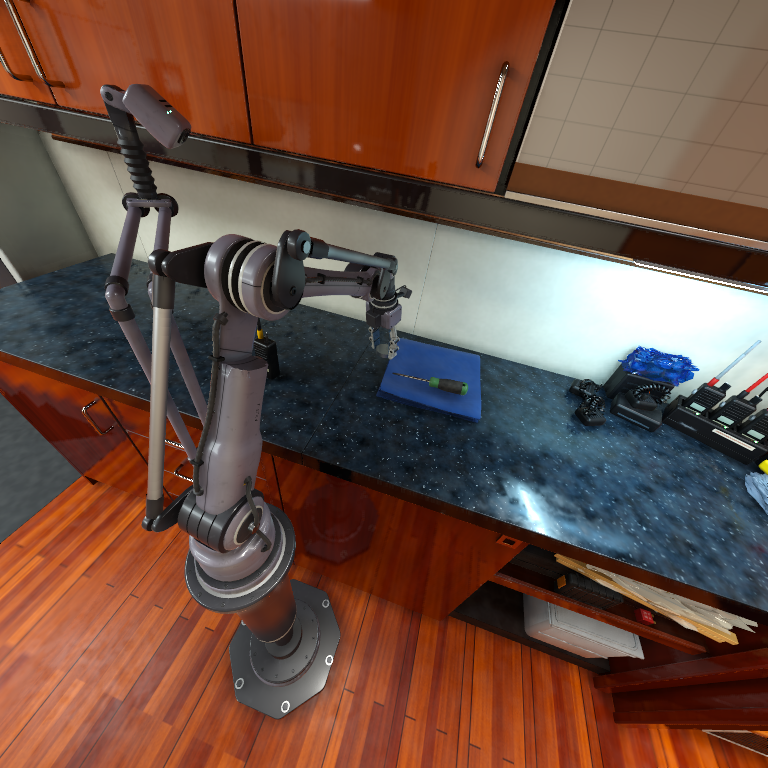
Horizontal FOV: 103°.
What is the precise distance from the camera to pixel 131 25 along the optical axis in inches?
20.57

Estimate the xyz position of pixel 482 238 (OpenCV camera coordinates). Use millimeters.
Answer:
(267, -395, 829)

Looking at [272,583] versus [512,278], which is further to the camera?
[512,278]

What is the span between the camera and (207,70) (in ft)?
1.74

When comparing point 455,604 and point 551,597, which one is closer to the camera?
point 551,597

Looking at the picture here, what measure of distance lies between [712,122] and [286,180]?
0.66 m

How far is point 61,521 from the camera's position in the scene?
4.277ft

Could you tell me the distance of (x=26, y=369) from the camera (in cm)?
79.4

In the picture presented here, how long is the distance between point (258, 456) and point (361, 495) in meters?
0.42

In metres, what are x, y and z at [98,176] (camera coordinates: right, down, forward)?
(-0.976, -0.709, 1.045)

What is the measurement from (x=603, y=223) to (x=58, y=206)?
1695 mm

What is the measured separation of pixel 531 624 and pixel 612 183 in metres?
1.36

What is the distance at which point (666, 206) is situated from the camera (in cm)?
46.9

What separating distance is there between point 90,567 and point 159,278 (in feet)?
5.08

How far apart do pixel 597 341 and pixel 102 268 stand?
1.73 meters

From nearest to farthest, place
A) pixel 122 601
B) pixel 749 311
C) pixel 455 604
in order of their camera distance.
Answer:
pixel 749 311 → pixel 455 604 → pixel 122 601

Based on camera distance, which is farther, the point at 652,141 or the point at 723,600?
the point at 723,600

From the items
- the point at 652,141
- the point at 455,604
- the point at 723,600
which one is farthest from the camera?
the point at 455,604

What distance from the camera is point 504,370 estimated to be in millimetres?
983

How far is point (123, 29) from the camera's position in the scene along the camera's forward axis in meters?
0.53

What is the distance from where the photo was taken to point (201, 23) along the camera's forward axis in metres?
0.49

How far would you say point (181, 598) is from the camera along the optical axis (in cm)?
116.4

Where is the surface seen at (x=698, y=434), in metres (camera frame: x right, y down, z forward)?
(0.867, 0.139, 0.843)
